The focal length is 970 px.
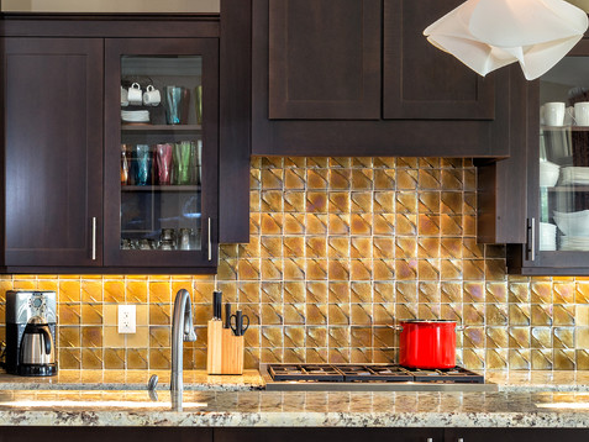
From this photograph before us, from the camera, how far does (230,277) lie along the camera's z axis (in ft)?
13.8

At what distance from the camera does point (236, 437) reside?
2.23 meters

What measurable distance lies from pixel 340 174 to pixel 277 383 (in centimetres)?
104

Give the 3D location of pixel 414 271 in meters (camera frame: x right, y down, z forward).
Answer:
(0.52, 0.22, 4.29)

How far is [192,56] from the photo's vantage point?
12.8ft

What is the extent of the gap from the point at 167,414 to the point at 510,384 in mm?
1980

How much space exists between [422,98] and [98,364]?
177cm

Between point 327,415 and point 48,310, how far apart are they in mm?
2129

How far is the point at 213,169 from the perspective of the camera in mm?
3889

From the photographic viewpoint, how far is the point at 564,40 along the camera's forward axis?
243 cm

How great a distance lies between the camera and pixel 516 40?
2339 millimetres

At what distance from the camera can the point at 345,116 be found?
3742 millimetres

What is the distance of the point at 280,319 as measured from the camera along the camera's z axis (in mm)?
4232

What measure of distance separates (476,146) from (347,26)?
2.23ft

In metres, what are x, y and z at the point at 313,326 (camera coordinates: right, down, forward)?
(0.08, 0.46, 4.24)

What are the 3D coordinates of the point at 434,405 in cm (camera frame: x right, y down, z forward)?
(33, 43, 231)

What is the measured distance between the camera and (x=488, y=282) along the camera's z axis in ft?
14.2

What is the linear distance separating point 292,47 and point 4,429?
203cm
